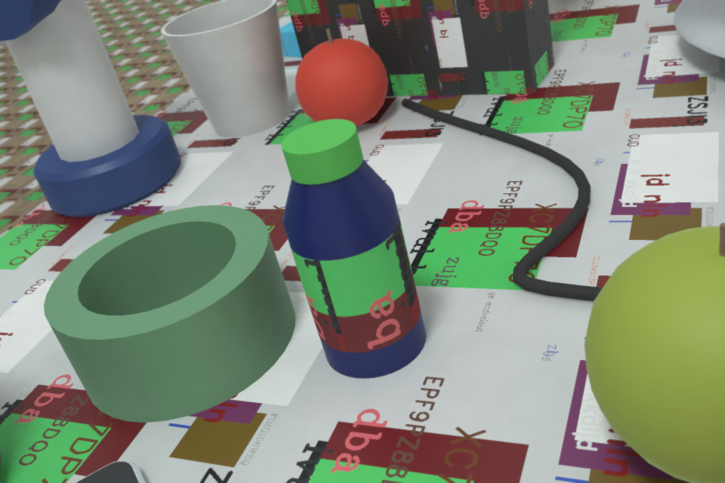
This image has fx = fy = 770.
At what distance from the camera does the cup at x=233, y=63 appear in cm? Leave out the unit. -> 56.8
At what distance from the camera does point x=722, y=242 appear in cm? Leave out the unit. -> 22.5
At what distance from the camera does the bottle at x=350, y=253 appear in cm? Leave out the unit. -> 30.1
At what distance from the camera does point x=579, y=338 appear in cm? Leave out the unit. -> 32.6
At what distance from the camera does point x=654, y=139 appear in cm? Leave out the unit. -> 45.7
